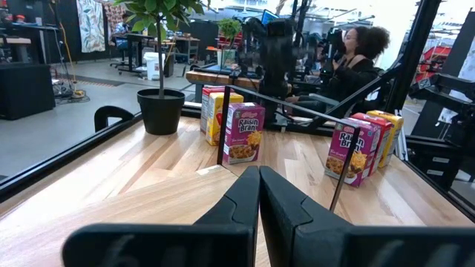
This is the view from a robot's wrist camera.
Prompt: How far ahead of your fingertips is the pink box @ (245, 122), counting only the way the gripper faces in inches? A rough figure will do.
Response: 15 inches

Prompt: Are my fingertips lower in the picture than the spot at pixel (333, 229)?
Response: No

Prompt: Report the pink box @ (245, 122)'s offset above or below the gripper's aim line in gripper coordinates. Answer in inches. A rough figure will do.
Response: Down: 4 inches

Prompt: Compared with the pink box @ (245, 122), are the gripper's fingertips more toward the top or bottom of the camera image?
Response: Bottom

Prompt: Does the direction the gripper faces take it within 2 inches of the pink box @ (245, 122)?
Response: No

